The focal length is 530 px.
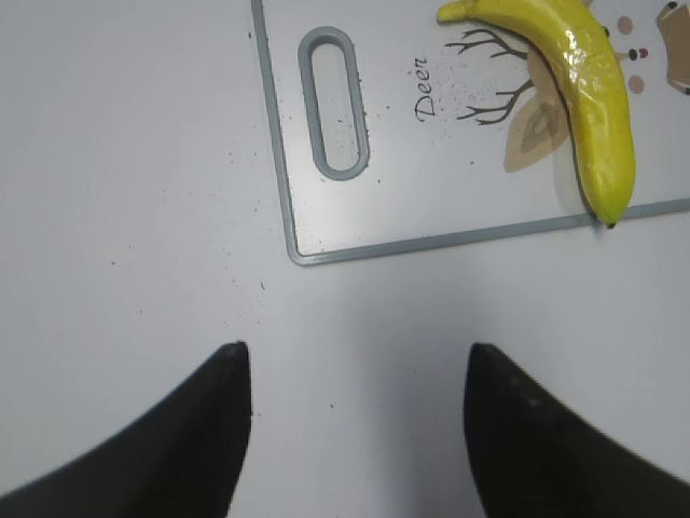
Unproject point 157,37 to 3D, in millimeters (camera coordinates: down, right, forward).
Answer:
(-149, -138, 387)

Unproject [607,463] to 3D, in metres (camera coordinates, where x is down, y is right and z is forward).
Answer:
(0.031, 0.036, 0.074)

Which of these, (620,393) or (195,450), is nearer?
(195,450)

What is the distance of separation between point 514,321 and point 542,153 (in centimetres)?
11.9

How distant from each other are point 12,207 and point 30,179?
0.024m

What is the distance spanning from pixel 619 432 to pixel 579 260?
121mm

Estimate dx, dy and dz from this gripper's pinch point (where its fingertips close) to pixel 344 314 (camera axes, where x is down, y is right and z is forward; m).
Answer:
(0.019, -0.005, 0.257)

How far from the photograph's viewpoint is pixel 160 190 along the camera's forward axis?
0.383 metres

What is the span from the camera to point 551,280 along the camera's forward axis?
37.5 cm

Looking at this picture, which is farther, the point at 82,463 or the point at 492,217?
the point at 492,217

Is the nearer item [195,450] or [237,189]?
[195,450]

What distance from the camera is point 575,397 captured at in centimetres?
37.2

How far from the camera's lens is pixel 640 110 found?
1.222 feet

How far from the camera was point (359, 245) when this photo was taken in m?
0.374

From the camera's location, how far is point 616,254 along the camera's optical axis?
1.230 feet

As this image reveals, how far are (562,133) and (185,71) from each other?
0.272m

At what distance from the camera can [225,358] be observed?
106 millimetres

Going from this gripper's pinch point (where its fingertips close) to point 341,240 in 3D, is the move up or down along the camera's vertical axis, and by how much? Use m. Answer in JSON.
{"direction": "up", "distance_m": 0.034}

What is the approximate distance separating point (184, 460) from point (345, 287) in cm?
30.1

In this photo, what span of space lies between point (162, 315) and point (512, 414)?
0.331 m

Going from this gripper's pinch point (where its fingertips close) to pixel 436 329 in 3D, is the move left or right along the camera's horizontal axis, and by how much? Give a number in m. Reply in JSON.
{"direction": "right", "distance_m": 0.061}

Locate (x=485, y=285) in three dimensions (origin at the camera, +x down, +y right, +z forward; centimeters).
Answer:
(3.0, 9.8, 37.6)

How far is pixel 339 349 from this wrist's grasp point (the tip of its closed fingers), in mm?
260

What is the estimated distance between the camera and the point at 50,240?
38.4 centimetres

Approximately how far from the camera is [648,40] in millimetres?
374
